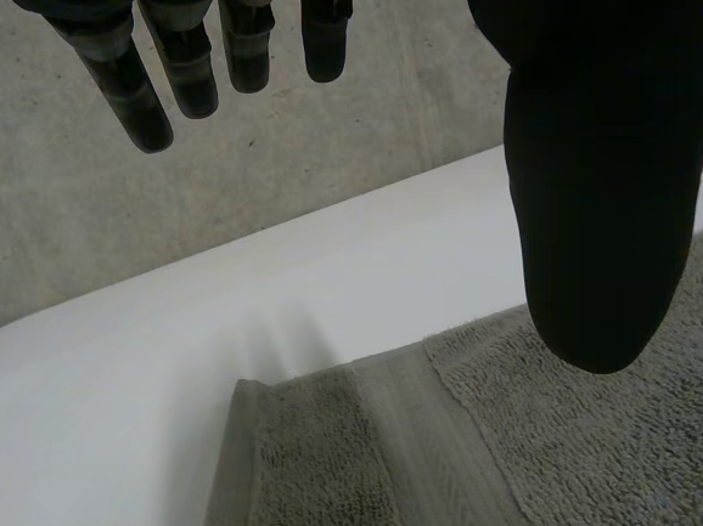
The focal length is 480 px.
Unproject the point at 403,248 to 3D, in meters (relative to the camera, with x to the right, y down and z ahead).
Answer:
(0.046, -0.013, 0.428)

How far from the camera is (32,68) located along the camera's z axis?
18.19 inches

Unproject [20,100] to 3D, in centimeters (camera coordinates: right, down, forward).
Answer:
(-32.9, -16.2, 46.7)

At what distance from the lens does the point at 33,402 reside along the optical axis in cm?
35.0

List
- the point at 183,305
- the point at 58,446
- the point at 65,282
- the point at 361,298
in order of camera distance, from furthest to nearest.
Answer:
the point at 65,282 → the point at 183,305 → the point at 361,298 → the point at 58,446

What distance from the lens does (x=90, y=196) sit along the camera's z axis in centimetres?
51.1

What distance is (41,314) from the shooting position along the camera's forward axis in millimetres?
515

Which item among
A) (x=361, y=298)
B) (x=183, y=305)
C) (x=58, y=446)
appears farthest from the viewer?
(x=183, y=305)

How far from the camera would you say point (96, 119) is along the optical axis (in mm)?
492

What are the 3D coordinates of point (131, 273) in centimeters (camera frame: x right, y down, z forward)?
(-25.3, 1.3, 54.6)

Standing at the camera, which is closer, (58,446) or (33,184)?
(58,446)

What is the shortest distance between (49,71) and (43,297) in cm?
24.0

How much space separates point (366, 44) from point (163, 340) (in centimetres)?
40.0

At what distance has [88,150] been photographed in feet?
1.633

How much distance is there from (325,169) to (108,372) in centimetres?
33.4

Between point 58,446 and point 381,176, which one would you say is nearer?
point 58,446

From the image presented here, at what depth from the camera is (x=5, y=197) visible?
0.486 metres

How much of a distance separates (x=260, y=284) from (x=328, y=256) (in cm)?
6.9

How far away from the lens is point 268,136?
0.551m

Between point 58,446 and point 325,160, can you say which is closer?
point 58,446

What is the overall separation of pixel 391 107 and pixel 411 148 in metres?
0.058

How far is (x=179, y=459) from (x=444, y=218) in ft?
1.039

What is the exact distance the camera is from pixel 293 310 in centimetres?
37.9
